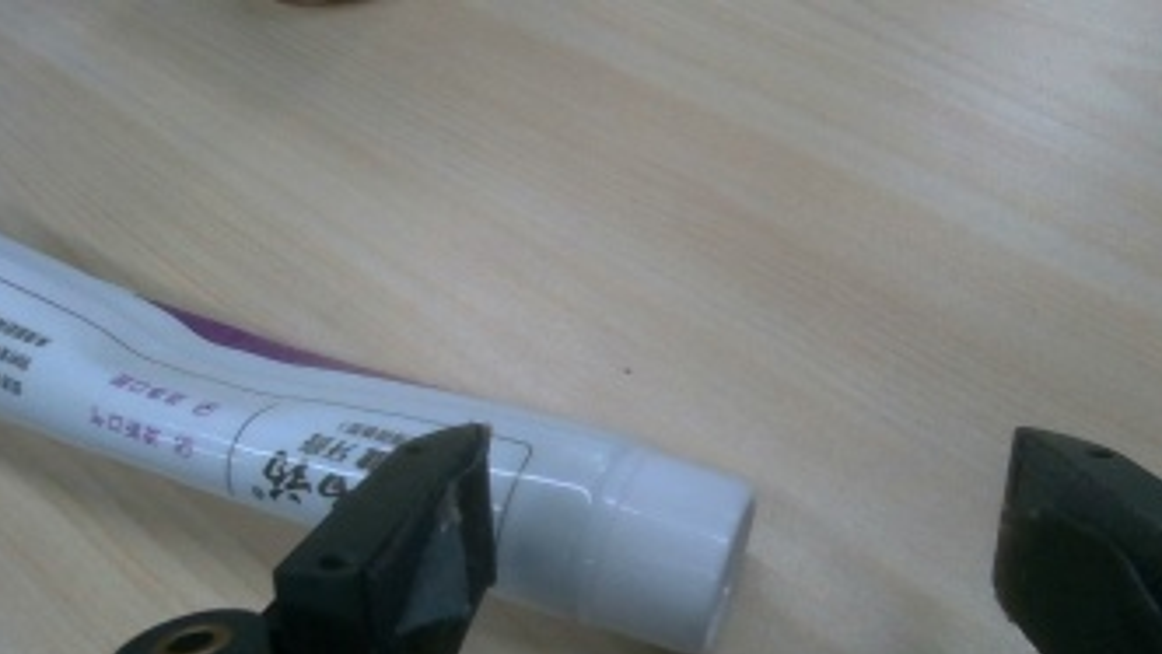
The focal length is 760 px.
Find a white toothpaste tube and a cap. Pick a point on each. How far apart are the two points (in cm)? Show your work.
White toothpaste tube: at (148, 382), depth ≈ 12.1 cm
Cap: at (677, 508), depth ≈ 11.0 cm
Difference across the image ≈ 8.7 cm
Depth difference = 12.1 − 11.0 = 1.1 cm
Straight-line distance = √(difference across the image² + depth difference²) = √(8.7² + 1.1²) = 8.8 cm
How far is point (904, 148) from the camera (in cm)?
17.6
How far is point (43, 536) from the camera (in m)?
0.142
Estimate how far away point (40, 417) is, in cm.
12.4
